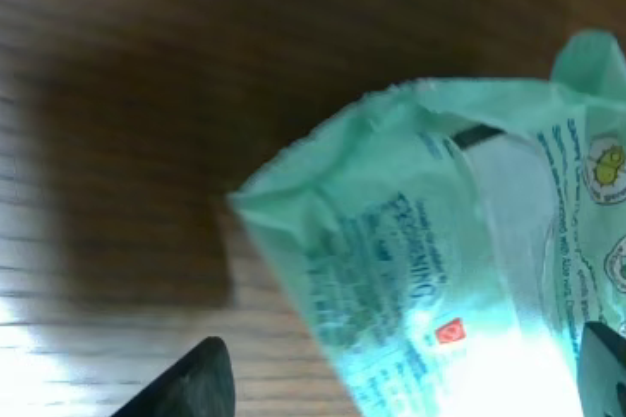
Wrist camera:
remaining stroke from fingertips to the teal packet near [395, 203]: 0.008 metres
